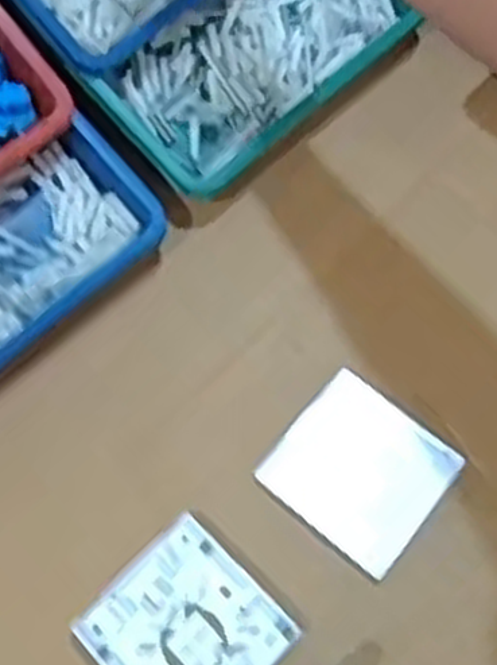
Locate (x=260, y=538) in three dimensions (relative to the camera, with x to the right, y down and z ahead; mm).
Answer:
(6, 113, 596)

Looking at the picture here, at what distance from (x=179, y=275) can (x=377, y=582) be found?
21.8 cm

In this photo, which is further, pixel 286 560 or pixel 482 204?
pixel 482 204

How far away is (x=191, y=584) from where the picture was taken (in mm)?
579

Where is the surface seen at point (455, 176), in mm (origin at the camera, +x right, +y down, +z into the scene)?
(139, -105, 690)

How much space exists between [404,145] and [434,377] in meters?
0.166

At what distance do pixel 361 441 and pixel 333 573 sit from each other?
7.4 cm

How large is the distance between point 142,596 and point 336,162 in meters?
0.302

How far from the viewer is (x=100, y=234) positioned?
644mm

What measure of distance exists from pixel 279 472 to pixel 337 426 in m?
0.043

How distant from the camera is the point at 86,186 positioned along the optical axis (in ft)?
2.135

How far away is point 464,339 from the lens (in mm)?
643

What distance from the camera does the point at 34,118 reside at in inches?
24.97

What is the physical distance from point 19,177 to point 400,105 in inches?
10.49

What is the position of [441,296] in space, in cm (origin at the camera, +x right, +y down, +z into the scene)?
(12.0, -2.4, 65.7)

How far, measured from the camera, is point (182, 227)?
2.172 feet

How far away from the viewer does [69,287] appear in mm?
633

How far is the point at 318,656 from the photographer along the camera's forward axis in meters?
0.570

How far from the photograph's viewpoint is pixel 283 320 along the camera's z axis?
652 millimetres

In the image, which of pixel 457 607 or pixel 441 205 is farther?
pixel 441 205
